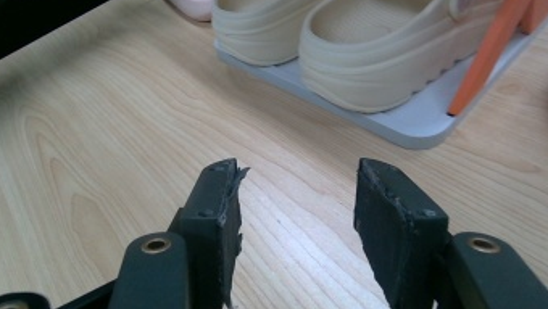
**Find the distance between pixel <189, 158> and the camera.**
Roughly 273 millimeters

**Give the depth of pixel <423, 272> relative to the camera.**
Roughly 75 millimeters

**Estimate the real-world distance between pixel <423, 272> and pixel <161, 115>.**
Roughly 281 millimeters

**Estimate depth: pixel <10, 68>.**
Roughly 438 millimeters

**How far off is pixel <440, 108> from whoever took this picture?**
Roughly 242 millimeters

